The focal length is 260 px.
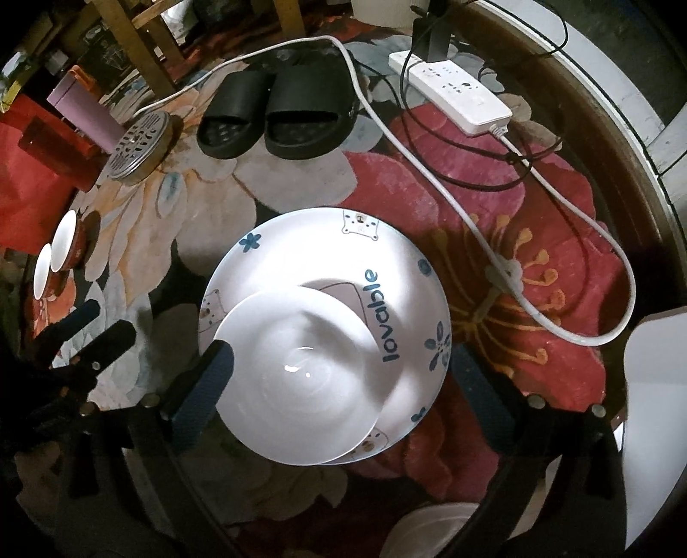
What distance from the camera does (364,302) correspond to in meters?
0.198

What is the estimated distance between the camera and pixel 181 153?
1.004ft

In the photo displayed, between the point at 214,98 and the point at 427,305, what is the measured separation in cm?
36.4

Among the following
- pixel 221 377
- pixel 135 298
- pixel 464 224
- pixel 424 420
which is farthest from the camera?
pixel 135 298

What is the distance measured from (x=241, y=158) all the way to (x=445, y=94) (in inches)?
10.50

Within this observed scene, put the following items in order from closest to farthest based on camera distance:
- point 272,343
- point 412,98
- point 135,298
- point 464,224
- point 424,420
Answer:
1. point 272,343
2. point 424,420
3. point 464,224
4. point 135,298
5. point 412,98

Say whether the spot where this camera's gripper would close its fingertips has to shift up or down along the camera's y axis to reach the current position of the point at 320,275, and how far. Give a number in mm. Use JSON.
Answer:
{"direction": "up", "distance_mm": 35}

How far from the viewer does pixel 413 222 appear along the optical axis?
0.799 ft

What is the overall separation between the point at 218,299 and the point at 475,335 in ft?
0.728

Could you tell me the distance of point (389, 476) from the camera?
18.5 cm

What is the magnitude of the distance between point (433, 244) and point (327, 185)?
0.403 ft

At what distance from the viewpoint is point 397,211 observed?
0.815 ft

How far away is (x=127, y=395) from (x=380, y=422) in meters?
0.313

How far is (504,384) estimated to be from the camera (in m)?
0.074

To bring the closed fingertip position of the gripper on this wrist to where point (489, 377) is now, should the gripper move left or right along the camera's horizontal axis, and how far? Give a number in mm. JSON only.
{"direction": "right", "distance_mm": 54}

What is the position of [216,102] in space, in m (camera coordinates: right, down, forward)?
(-0.160, -0.223, 0.265)

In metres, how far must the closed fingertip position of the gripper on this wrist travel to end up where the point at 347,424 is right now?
0.059

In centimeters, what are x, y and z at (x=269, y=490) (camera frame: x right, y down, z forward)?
(-6.9, 21.5, 18.7)

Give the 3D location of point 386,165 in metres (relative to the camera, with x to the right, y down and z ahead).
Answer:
(0.051, -0.116, 0.263)

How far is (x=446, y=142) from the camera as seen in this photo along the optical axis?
26.4 centimetres

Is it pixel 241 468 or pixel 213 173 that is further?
pixel 213 173

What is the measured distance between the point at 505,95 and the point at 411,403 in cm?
44.6

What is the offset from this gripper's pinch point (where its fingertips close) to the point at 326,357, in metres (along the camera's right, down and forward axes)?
(-0.010, 0.022, 0.048)

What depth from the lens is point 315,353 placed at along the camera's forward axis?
18.0 centimetres

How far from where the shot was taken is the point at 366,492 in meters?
0.180

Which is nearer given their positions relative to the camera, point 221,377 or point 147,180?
point 221,377

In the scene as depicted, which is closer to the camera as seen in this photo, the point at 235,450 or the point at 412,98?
the point at 235,450
